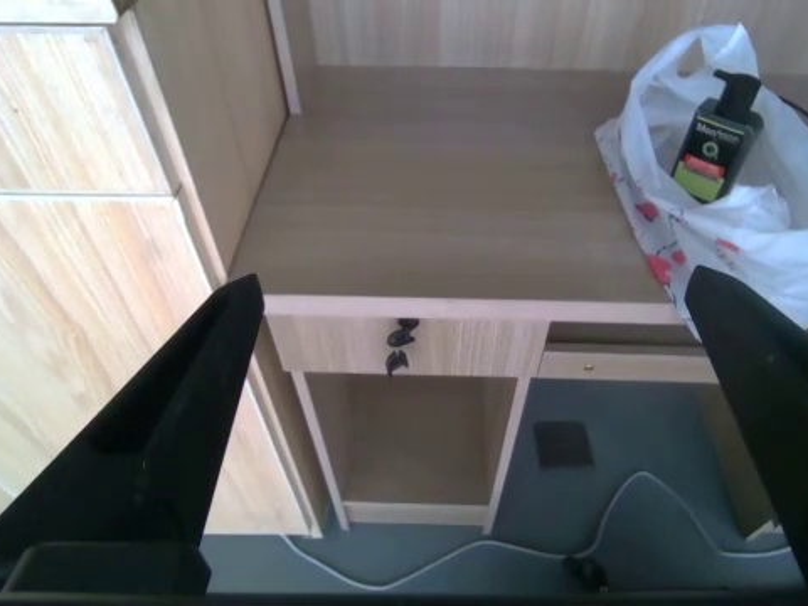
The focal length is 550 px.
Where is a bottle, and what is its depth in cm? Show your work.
Position in the image: (726, 127)
Endpoints: (692, 122), (748, 149)
Span in pixels = √((748 - 692)² + (149 - 122)²) = 62 px
Real span ≈ 5.8 cm
Depth = focal length · real span / span in pixels = 550 · 5.8 / 62 = 51.5 cm
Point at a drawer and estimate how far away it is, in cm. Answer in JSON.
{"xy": [19, 93], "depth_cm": 34.8}
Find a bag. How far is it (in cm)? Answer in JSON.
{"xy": [778, 234], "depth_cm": 40.5}
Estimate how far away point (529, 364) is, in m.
0.575
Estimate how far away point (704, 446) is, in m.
1.064
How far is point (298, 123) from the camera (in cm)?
65.2
